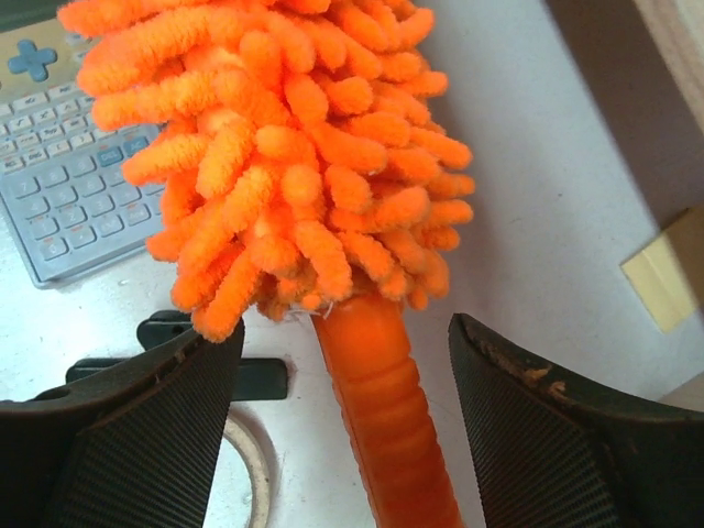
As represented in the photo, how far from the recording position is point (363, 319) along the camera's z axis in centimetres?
11.4

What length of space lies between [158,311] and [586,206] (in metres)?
0.257

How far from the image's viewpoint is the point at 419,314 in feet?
0.792

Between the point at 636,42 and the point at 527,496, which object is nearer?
the point at 527,496

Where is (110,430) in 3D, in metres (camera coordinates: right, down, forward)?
(-0.043, 0.029, 0.077)

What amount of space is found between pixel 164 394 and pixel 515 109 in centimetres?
26.2

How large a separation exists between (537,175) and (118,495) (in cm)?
26.6

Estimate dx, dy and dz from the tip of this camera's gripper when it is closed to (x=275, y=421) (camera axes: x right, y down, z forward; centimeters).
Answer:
(-3.6, 6.0, 6.9)

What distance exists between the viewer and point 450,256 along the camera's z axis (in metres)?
0.250

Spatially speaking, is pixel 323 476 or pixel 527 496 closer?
pixel 527 496

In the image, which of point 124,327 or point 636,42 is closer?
point 124,327

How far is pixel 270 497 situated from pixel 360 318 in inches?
5.78

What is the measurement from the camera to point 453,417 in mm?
236

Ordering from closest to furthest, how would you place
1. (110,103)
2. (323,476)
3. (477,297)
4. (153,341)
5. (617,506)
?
(617,506) < (110,103) < (153,341) < (323,476) < (477,297)

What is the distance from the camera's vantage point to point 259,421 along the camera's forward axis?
0.217 m

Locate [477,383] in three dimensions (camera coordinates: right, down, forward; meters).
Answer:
(0.038, 0.035, 0.131)

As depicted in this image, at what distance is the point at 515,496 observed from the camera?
0.334 ft

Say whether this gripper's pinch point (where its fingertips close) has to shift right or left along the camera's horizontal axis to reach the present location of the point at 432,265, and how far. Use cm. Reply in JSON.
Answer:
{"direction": "right", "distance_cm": 2.3}

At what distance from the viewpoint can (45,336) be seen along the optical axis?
8.08 inches

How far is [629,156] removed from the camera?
0.934ft

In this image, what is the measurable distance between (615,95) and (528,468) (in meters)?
0.288

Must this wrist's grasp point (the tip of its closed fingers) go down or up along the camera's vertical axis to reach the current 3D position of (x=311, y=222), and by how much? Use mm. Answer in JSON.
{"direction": "up", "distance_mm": 27}

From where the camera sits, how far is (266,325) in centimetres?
22.5

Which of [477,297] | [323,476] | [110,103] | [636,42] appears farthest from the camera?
[636,42]

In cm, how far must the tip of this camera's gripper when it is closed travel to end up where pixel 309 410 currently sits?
9.4

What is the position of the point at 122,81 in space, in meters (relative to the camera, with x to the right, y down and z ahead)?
(-0.045, -0.037, 0.086)
